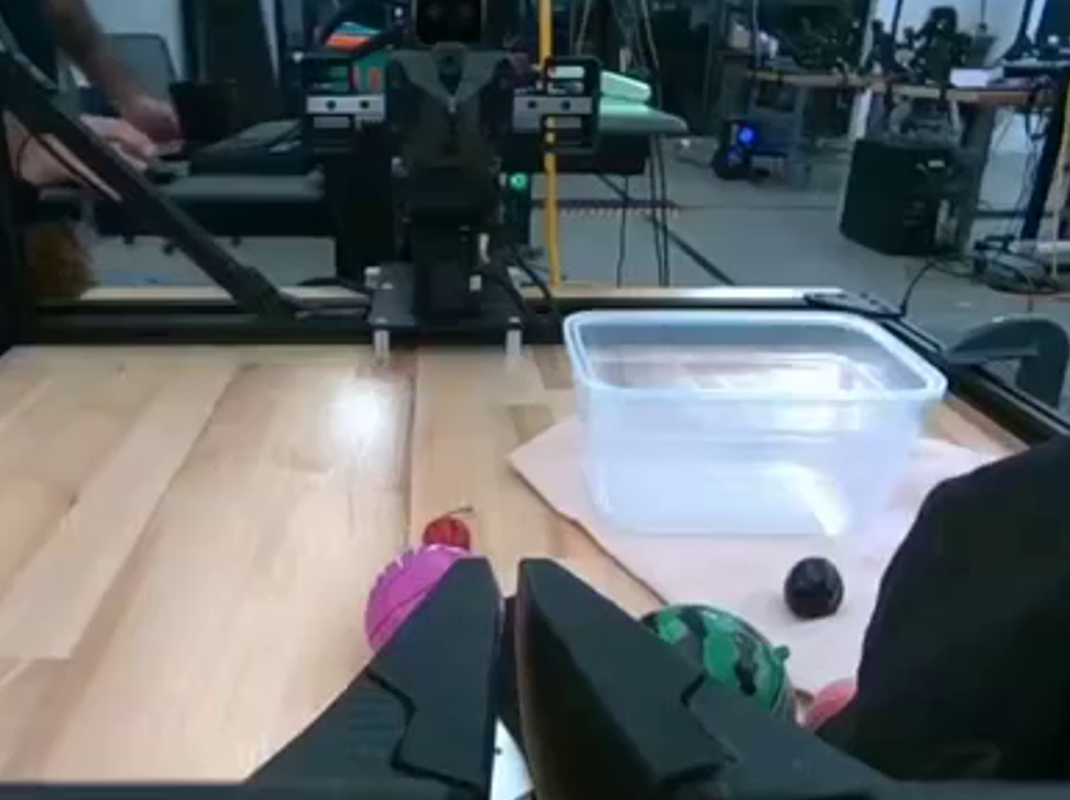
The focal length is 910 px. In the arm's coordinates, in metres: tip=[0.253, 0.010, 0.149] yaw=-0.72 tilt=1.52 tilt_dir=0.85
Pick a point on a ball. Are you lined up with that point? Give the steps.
Ball: at (815, 584)
Spot straight below the gripper: below the image
Gap right in the image ~ 0.159 m
Gap up in the image ~ 0.242 m
Image right, in the arm's axes = (cos(yaw), sin(yaw)) = (cos(-0.72), sin(-0.72)) = (0.752, -0.659)
Image up, in the arm's axes = (-sin(yaw), cos(yaw)) = (0.659, 0.752)
Move = gap right * image right + gap up * image up = 0.159 * (0.752, -0.659) + 0.242 * (0.659, 0.752) = (0.279, 0.077) m
Target = tip + move = (0.253, 0.010) + (0.279, 0.077) = (0.532, 0.087) m
Length of the move = sqrt(0.279**2 + 0.077**2) = 0.289 m
Lined up (within 0.02 m)? 0.289 >= 0.02, so no
